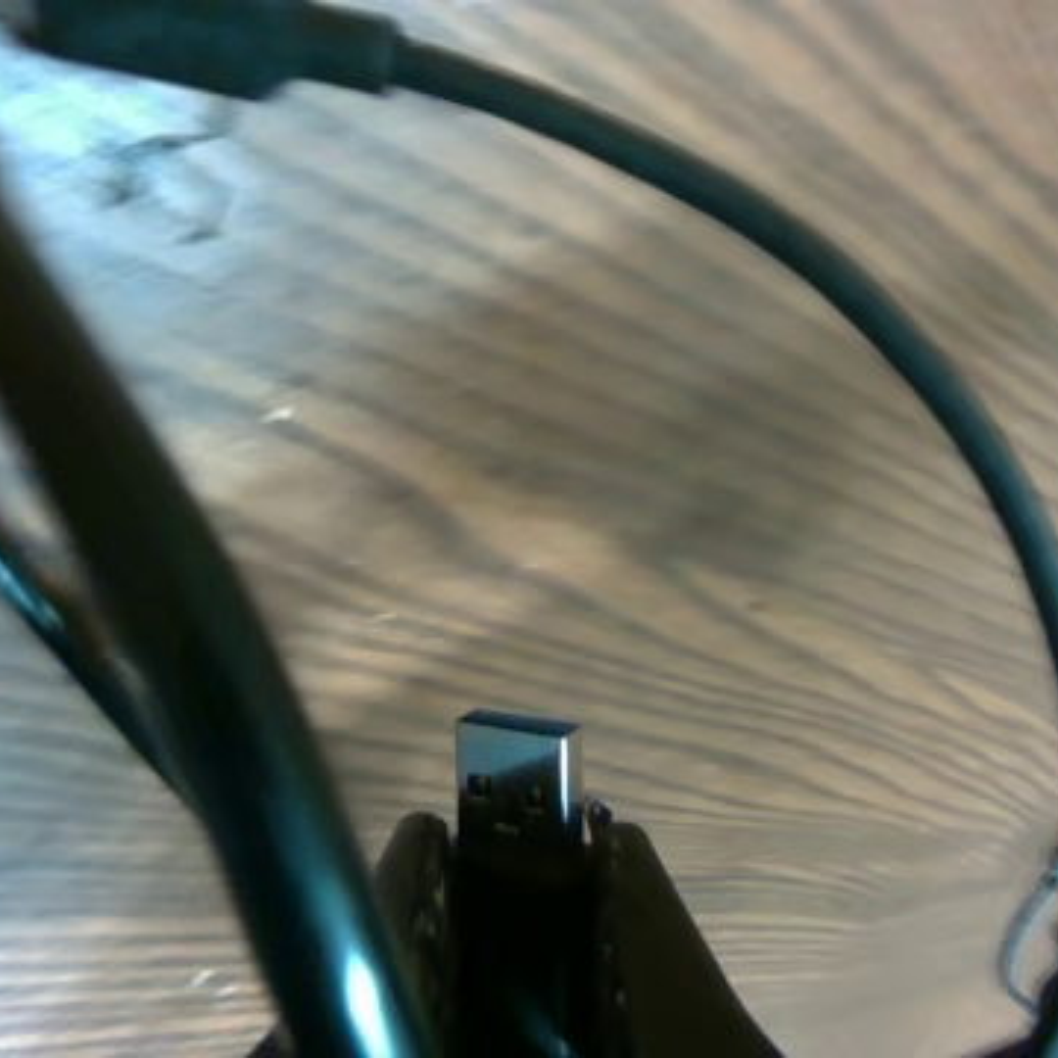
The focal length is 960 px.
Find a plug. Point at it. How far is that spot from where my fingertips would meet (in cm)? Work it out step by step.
Where the fingertips would meet: at (530, 869), depth ≈ 9.5 cm
Plug: at (216, 45), depth ≈ 10.4 cm
Ahead = object depth - fingertip depth = 10.4 - 9.5 = 0.9 cm
Right of the fingertips ≈ -3.4 cm
Down from the fingertips ≈ -8.7 cm
Distance = √(ahead² + right² + down²) = √(0.9² + (-3.4)² + (-8.7)²) = 9.4 cm
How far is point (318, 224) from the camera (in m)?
0.119
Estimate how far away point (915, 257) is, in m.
0.200
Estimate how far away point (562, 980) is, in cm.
7.9
